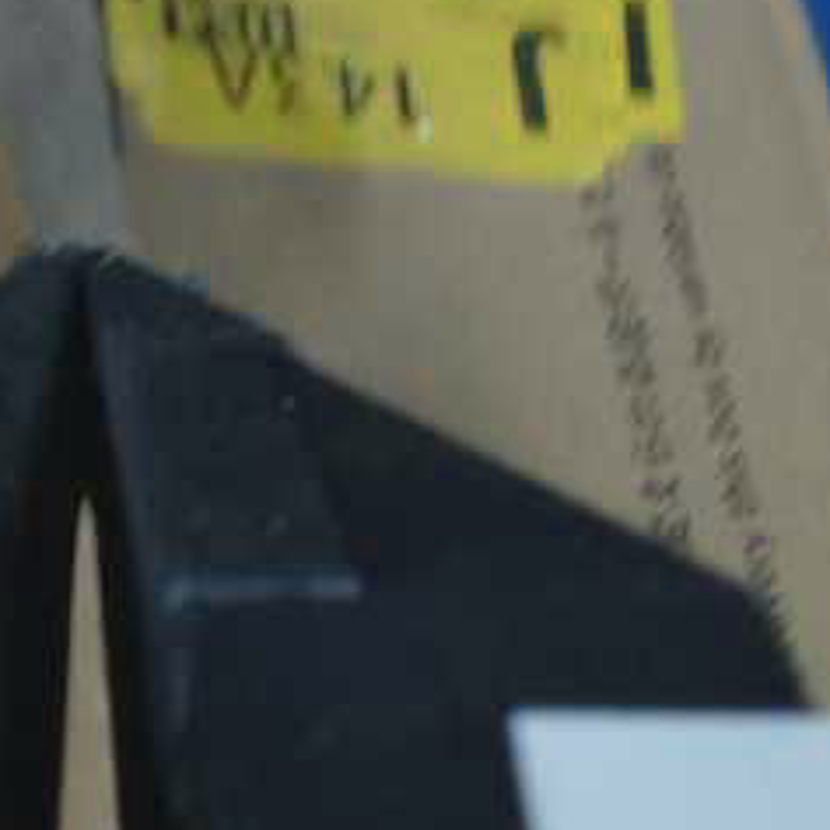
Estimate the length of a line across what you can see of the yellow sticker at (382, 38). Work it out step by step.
Actual size ≈ 6.3 cm
Endpoints: (105, 11), (677, 68)
Apparent size = √((677 - 105)² + (68 - 11)²) = 575 px
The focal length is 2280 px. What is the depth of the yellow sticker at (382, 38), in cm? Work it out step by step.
Depth = focal length × actual size / apparent size = 2280 × 6.3 / 575 = 25.0 cm
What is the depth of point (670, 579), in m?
0.099
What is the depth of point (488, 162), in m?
0.231
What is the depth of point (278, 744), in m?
0.088
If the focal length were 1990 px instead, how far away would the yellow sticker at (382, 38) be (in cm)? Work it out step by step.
Depth = focal length × actual size / apparent size = 1990 × 6.3 / 575 = 21.8 cm
